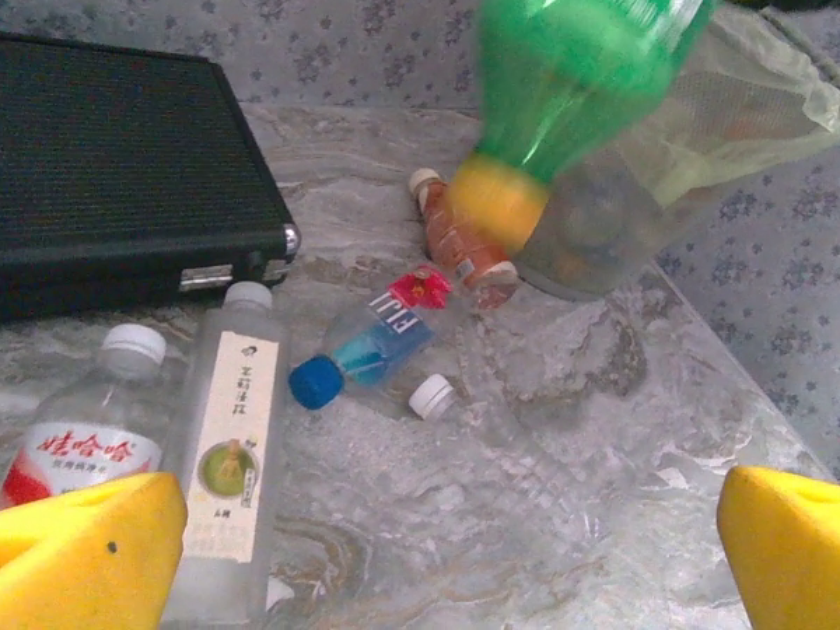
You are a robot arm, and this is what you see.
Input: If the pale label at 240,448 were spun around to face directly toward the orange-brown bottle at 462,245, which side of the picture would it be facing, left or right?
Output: right
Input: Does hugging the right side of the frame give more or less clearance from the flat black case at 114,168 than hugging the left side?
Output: more
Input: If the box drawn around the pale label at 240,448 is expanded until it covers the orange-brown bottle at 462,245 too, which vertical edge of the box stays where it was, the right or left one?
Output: left
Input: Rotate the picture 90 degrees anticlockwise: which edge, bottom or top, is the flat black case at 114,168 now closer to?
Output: bottom
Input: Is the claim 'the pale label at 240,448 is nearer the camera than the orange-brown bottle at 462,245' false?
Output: no
